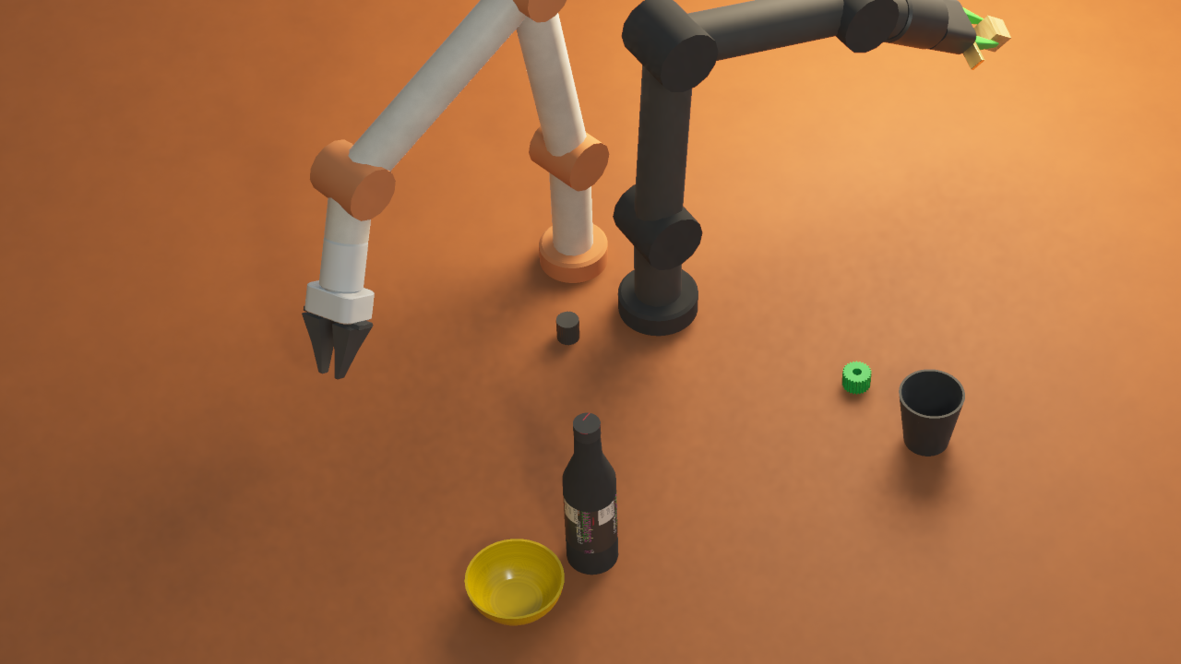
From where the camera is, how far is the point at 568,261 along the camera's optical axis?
284.7 centimetres

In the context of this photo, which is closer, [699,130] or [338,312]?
[338,312]

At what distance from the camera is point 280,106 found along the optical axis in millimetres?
3125

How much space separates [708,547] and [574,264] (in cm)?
46.1

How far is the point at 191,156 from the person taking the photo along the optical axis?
305.8 centimetres

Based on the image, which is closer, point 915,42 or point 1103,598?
point 1103,598

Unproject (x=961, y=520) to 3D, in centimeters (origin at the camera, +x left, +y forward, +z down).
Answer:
(-43.2, 258.6, 22.0)

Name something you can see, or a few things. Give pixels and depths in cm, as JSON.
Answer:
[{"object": "bowl", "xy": [514, 581], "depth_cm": 253.8}, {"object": "cube", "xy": [993, 31], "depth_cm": 281.4}]

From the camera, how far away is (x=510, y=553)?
2.537m

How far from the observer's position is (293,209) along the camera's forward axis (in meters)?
2.979

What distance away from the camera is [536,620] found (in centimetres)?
248.2

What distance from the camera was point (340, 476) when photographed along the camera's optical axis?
2658mm

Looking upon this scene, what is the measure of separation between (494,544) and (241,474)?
346 mm

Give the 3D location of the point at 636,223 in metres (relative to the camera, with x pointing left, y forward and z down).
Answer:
(-0.055, 2.697, -0.132)

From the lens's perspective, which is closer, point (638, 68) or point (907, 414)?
point (907, 414)

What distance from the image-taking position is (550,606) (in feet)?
8.096

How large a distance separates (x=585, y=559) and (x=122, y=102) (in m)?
1.070

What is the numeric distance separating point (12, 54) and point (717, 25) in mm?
1204
